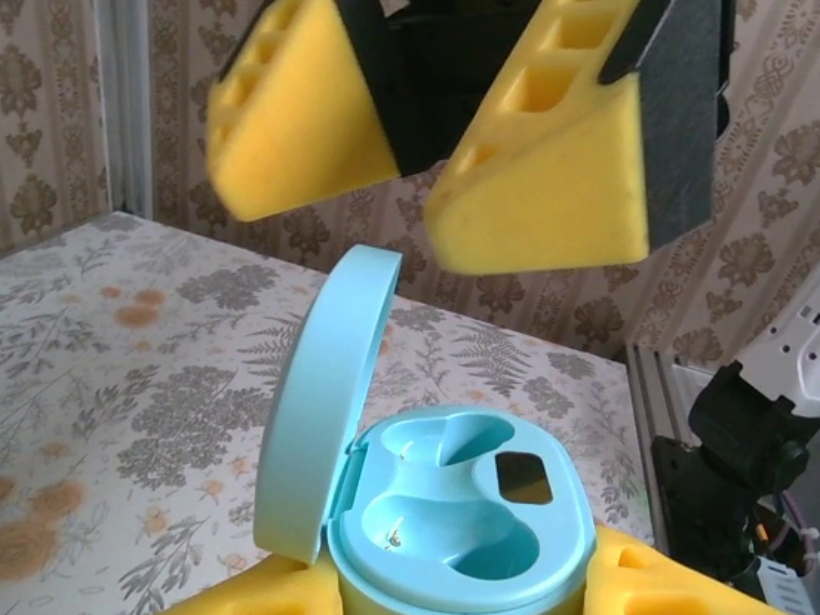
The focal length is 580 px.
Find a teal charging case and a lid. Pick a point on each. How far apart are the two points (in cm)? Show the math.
Teal charging case: at (453, 517), depth ≈ 8.9 cm
Lid: at (321, 391), depth ≈ 6.5 cm
Difference in the image plane ≈ 2.6 cm
Depth difference = 8.9 − 6.5 = 2.4 cm
Straight-line distance = √(difference in the image plane² + depth difference²) = √(2.6² + 2.4²) = 3.5 cm
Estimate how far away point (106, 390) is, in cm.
48.5
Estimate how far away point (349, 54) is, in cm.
15.5
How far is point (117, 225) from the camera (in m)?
0.73
